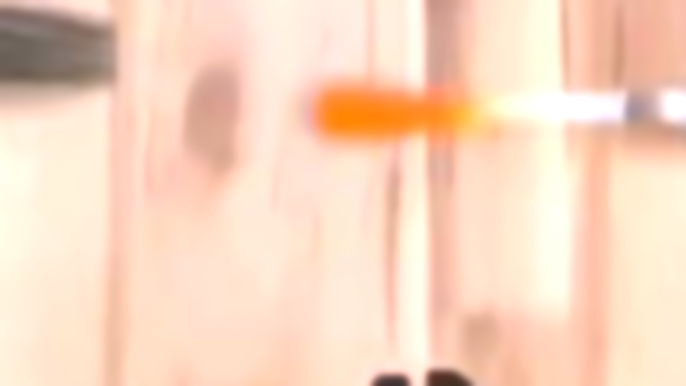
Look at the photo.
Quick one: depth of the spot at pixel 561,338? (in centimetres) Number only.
25.2
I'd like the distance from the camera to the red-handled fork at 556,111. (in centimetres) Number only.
26.8
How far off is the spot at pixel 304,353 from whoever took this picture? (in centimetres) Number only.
24.2
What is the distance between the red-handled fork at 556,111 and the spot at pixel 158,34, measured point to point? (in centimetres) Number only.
12.6
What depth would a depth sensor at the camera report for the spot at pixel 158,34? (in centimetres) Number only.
26.0
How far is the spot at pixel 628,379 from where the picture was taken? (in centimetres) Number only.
25.1
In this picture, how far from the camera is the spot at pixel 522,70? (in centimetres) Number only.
27.0
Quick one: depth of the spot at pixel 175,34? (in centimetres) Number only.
26.1
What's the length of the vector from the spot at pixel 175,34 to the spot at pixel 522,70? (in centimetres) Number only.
10.9
